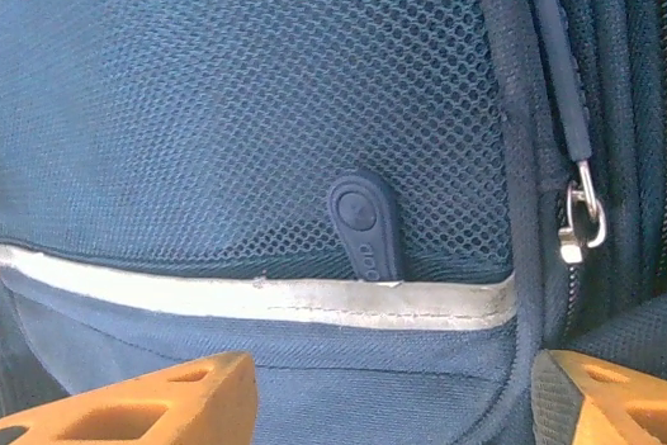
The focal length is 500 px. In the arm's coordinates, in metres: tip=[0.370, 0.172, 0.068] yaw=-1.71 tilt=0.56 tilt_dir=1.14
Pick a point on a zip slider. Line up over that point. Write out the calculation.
Zip slider: at (553, 25)
Where the gripper would land: (417, 369)
Error right in the picture: about 0.020 m
Error up in the picture: about 0.063 m
Picture right, in the arm's axes = (cos(yaw), sin(yaw)) = (cos(-1.71), sin(-1.71)) = (-0.139, -0.990)
Picture up, in the arm's axes = (-sin(yaw), cos(yaw)) = (0.990, -0.139)
Move = error right * picture right + error up * picture up = 0.020 * (-0.139, -0.990) + 0.063 * (0.990, -0.139) = (0.060, -0.029) m
Target = tip + move = (0.370, 0.172) + (0.060, -0.029) = (0.430, 0.143) m
Length of the move = sqrt(0.060^2 + (-0.029)^2) = 0.067 m
Lined up before the move (within 0.02 m)? 0.067 >= 0.02, so no
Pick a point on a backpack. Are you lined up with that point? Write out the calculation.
Backpack: at (389, 145)
Where the gripper would land: (417, 369)
Error right in the picture: about -0.003 m
Error up in the picture: about 0.045 m
Picture right, in the arm's axes = (cos(yaw), sin(yaw)) = (cos(-1.71), sin(-1.71)) = (-0.139, -0.990)
Picture up, in the arm's axes = (-sin(yaw), cos(yaw)) = (0.990, -0.139)
Move = error right * picture right + error up * picture up = -0.003 * (-0.139, -0.990) + 0.045 * (0.990, -0.139) = (0.045, -0.003) m
Target = tip + move = (0.370, 0.172) + (0.045, -0.003) = (0.415, 0.169) m
Length of the move = sqrt(0.045^2 + (-0.003)^2) = 0.045 m
Lined up (within 0.02 m)? 0.045 >= 0.02, so no
